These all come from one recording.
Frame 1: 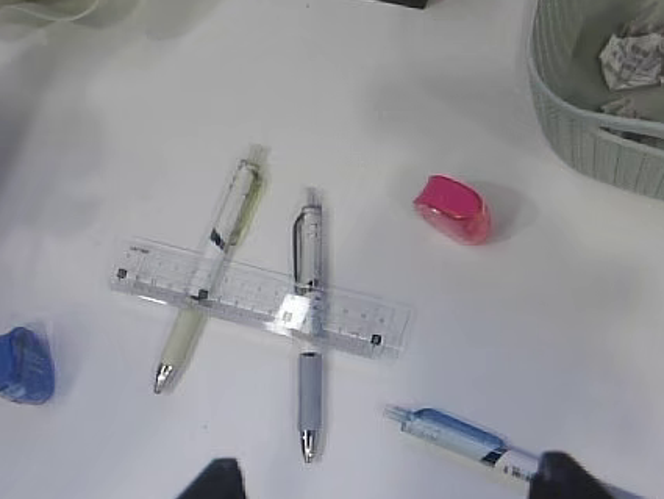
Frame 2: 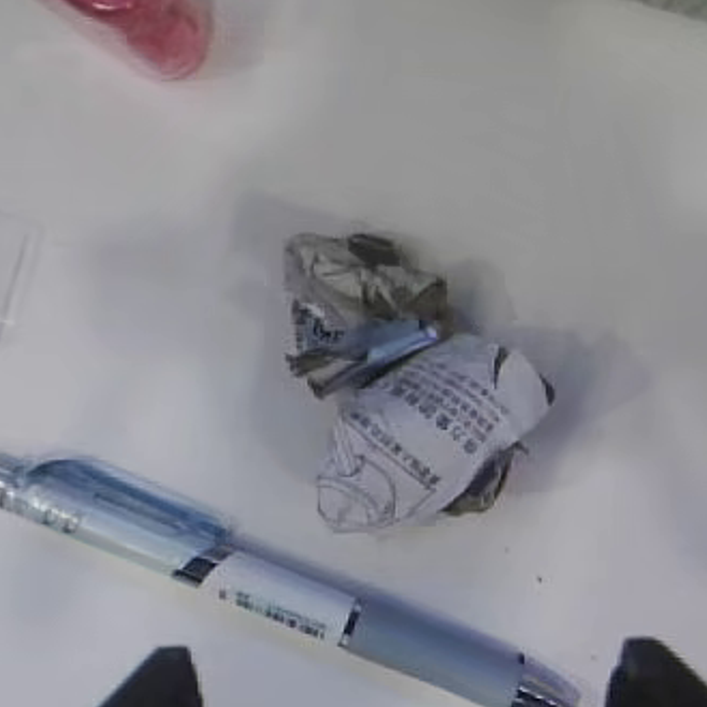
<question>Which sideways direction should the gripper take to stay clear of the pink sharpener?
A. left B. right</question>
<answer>B</answer>
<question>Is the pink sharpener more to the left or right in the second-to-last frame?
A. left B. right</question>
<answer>B</answer>
